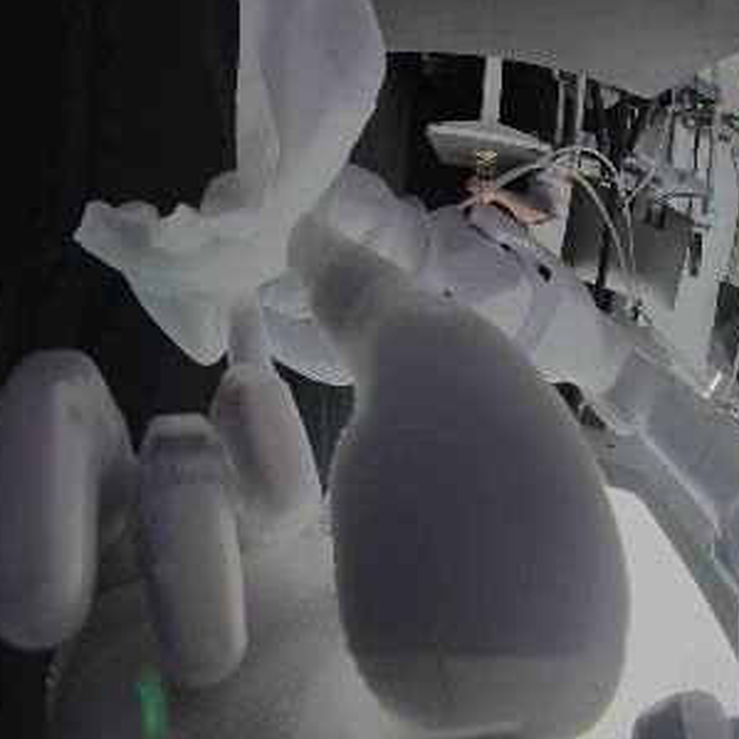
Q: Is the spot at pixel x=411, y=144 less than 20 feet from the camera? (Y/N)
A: Y.
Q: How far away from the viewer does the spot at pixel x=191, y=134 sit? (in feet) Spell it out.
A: Two feet.
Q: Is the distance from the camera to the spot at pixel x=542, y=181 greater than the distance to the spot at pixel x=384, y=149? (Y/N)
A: N.
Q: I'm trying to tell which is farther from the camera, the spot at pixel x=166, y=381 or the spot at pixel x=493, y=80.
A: The spot at pixel x=493, y=80.
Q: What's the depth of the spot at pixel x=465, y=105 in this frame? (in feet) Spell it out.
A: Seven feet.
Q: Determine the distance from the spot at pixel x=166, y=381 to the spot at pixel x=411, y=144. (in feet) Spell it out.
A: Eight feet.
